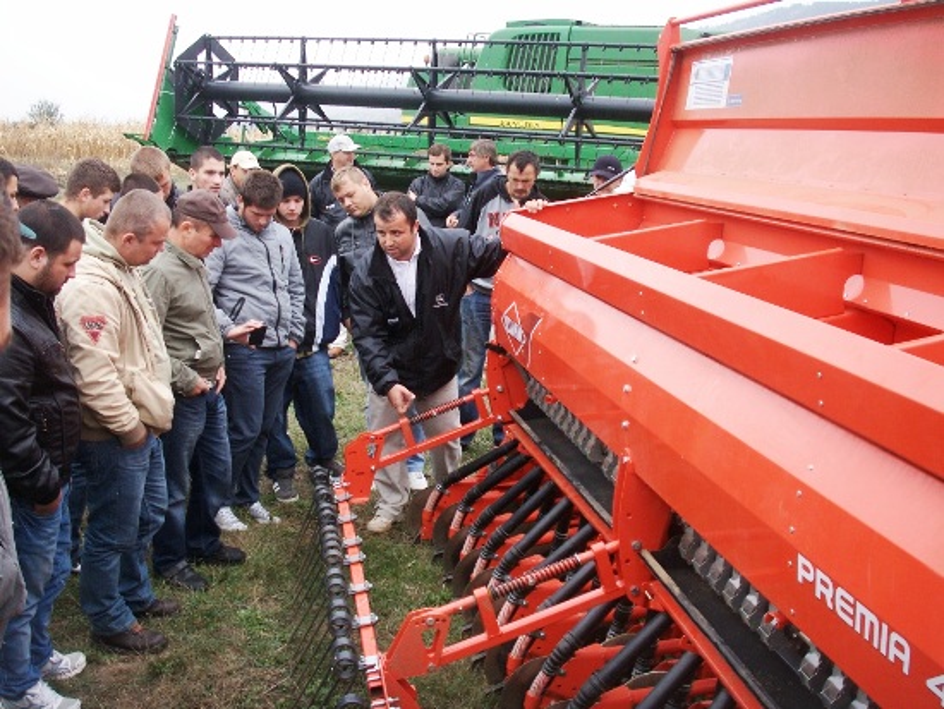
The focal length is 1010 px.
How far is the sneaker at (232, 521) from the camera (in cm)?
504.0
